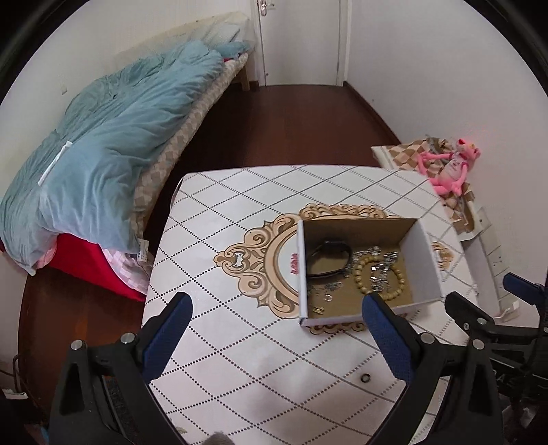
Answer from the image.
Operator: Could you estimate how much farther the surface at (x=189, y=116) is from the camera than the blue quilt at pixel (x=113, y=137)?
Robot: 12.0 inches
Operator: Could you estimate how much farther the surface at (x=296, y=214) is from the camera than the surface at (x=198, y=354)?
Robot: 4.6 inches
Operator: Could you estimate how much farther the surface at (x=397, y=137) is from the camera than the pink plush toy at pixel (x=449, y=164)?
Robot: 21.0 inches
Operator: Could you estimate how much farther the surface at (x=331, y=260) is from the camera than the surface at (x=360, y=377)?
Robot: 3.6 inches
Operator: What is the direct line distance between the pink plush toy at pixel (x=449, y=164) and the blue quilt at pixel (x=113, y=137)?
Robot: 42.8 inches
Operator: If you stretched a string from the surface at (x=397, y=137) straight to the surface at (x=323, y=389), how long would it be?
Robot: 57.2 inches
Operator: Next, the distance between the surface at (x=198, y=354) and the surface at (x=360, y=377).
Robot: 8.5 inches
Operator: Estimate the distance between the camera and the surface at (x=323, y=389).
Robot: 8.1 inches
